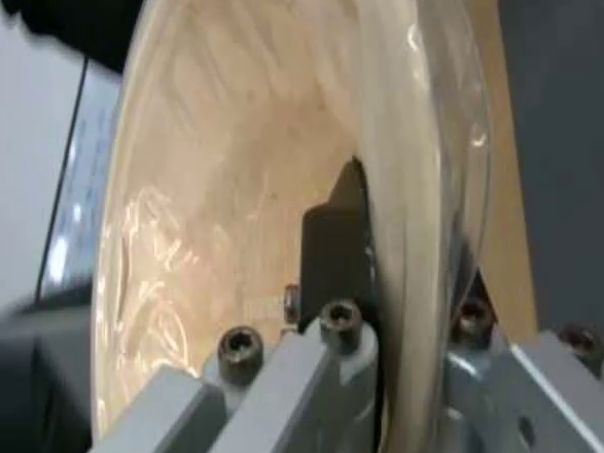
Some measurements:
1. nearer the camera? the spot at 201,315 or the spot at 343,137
The spot at 343,137.
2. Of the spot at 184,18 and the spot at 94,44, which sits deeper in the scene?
The spot at 94,44.
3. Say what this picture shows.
It shows a close-up of your gripper at a clear, shiny plastic item, with a tan surface visible behind it.
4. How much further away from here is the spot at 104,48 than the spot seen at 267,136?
Roughly 74.3 cm.
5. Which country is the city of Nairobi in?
Nairobi is in Kenya.
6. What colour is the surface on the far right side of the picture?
It is dark grey.
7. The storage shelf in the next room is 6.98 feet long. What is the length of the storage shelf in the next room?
6.98 feet
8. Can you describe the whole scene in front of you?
A clear, shiny plastic item, which looks like a bag or packaging, fills the middle of the view with a tan surface showing through it. Grey gripper parts with bolts reach in from the bottom, and a dark finger presses against the plastic. There is a dark grey area on the right and a pale, blurry area on the left.
